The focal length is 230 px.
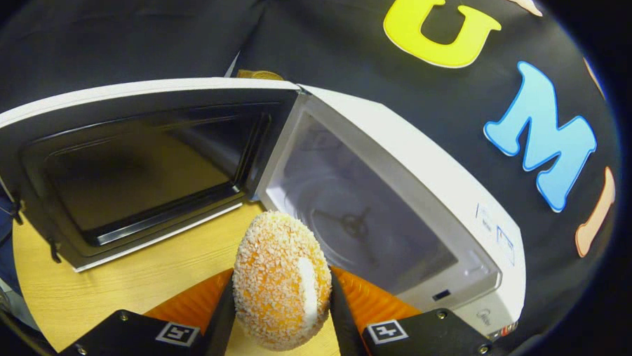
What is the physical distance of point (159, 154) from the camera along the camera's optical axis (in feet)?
0.608

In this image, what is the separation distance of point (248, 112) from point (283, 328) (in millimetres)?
244

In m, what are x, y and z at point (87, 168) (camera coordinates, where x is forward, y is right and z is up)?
(0.115, -0.192, 0.010)

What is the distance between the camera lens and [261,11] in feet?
2.114

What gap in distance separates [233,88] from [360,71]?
21.09 inches

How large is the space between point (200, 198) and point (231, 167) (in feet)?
0.234

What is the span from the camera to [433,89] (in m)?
0.496

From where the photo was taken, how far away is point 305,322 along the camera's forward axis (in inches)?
3.80

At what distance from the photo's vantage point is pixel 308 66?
0.687 meters

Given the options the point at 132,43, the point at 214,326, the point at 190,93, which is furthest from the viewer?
the point at 132,43

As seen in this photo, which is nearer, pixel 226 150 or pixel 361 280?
pixel 361 280

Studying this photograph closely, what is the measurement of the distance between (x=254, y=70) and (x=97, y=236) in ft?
2.715

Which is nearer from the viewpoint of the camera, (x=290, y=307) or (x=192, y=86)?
(x=290, y=307)

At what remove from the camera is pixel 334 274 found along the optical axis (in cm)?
13.2

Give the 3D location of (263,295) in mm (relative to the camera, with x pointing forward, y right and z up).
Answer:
(101, -25, -70)

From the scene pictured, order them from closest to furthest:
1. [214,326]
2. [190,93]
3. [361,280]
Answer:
[214,326] < [361,280] < [190,93]

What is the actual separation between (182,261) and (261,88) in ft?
0.896

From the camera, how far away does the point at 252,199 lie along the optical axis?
38.8 centimetres

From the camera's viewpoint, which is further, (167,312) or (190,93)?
(190,93)

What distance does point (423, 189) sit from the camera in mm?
184

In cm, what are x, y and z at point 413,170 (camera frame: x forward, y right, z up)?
(19.7, 9.2, 0.7)

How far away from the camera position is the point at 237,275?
0.111 metres

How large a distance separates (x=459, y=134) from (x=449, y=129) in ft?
0.100
